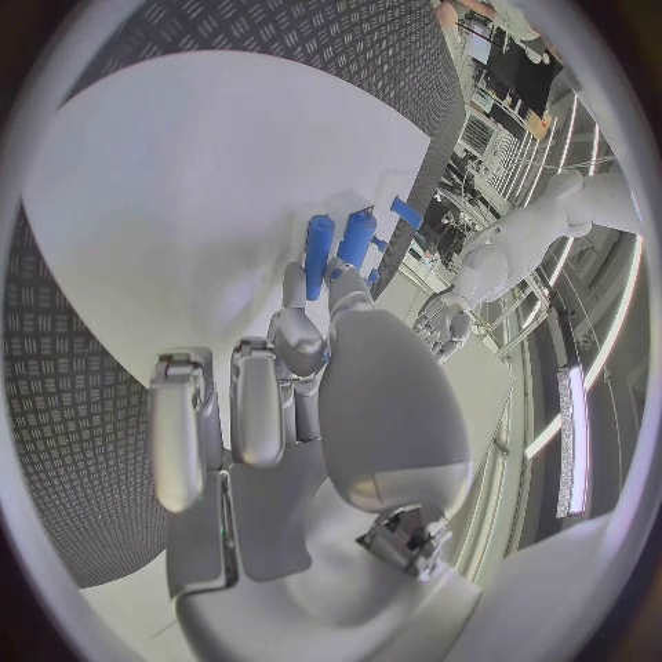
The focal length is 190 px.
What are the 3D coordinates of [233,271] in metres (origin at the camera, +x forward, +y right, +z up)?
(0.094, -0.050, 0.026)

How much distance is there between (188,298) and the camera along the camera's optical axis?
78 millimetres

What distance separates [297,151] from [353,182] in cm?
7.0

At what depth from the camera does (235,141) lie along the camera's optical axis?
55 mm

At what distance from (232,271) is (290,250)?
45 mm

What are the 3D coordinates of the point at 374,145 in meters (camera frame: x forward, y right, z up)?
(0.125, 0.043, 0.126)

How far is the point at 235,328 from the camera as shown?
0.121 meters

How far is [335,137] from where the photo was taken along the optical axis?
9.3cm

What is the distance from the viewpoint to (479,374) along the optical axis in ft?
3.094

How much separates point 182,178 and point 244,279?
0.061m

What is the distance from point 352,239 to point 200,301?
0.110 m

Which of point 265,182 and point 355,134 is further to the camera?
point 355,134

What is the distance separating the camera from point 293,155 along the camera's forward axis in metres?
0.081

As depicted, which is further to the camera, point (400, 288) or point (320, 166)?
point (400, 288)

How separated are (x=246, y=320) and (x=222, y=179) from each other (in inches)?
3.17

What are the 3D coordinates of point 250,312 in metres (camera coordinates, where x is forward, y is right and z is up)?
(0.126, -0.052, 0.010)

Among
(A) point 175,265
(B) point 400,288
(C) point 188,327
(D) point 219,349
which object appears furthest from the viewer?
(B) point 400,288

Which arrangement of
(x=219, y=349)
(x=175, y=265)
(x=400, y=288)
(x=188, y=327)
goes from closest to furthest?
(x=175, y=265) → (x=188, y=327) → (x=219, y=349) → (x=400, y=288)

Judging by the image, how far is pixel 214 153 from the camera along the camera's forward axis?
0.171 ft

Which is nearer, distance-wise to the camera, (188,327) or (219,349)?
(188,327)

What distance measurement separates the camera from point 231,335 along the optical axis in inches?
4.78

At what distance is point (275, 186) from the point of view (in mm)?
85

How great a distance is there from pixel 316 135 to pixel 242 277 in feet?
0.261
